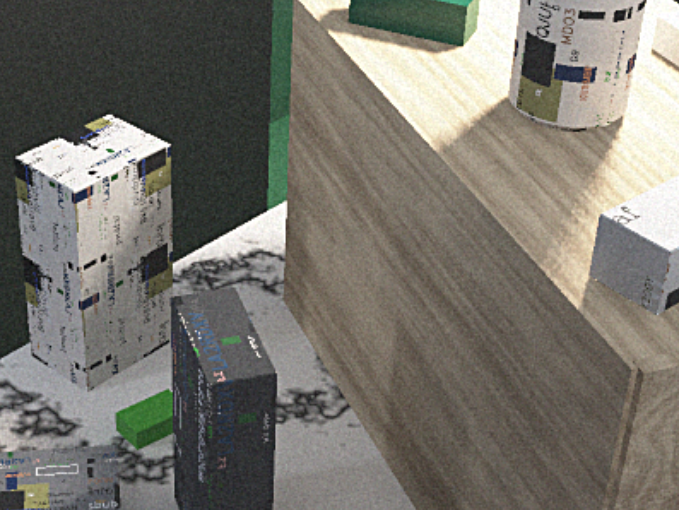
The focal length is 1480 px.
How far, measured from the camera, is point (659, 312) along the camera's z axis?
72.9 cm

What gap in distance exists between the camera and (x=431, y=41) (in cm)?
97.2

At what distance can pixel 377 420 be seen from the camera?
3.342 feet

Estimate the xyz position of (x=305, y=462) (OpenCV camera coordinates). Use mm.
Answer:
(-23, 143, 1012)

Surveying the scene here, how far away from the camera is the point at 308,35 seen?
1012mm

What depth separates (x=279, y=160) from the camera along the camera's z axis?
115.81 inches

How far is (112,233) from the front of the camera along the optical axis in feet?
3.324

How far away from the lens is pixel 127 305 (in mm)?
1058

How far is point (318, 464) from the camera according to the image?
3.318ft

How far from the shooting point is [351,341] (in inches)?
40.91
